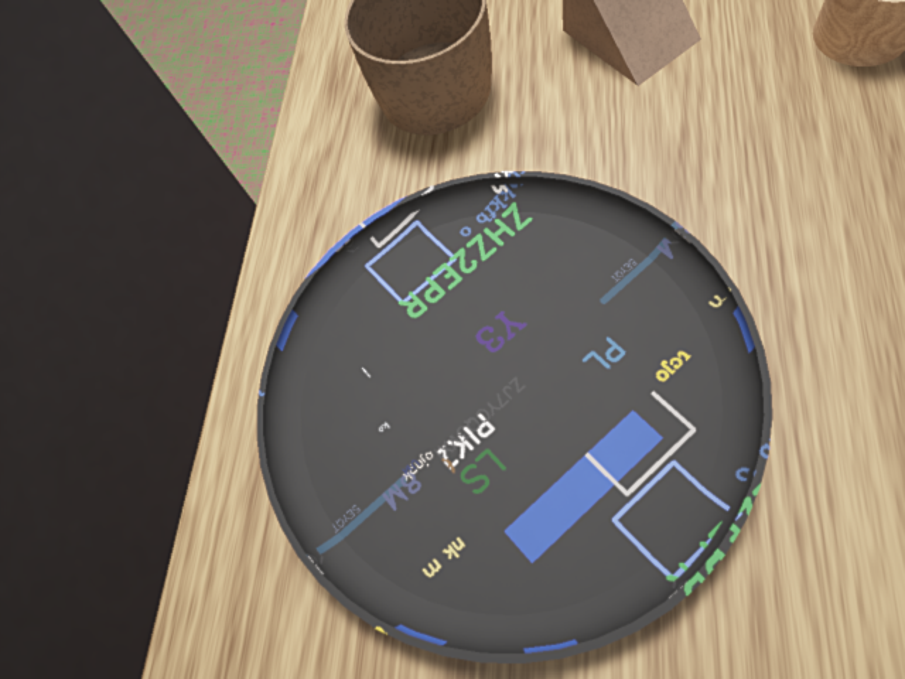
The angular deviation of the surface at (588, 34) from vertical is 0 degrees.
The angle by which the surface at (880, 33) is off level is 90 degrees.
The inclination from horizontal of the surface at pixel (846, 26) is 90 degrees.
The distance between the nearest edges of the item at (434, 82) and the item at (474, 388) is 1.6 in.
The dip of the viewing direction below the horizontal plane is 64 degrees.
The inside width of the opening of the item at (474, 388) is 8.1 in.
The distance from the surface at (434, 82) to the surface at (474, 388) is 5.8 in.
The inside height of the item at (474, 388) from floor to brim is 0.4 in.
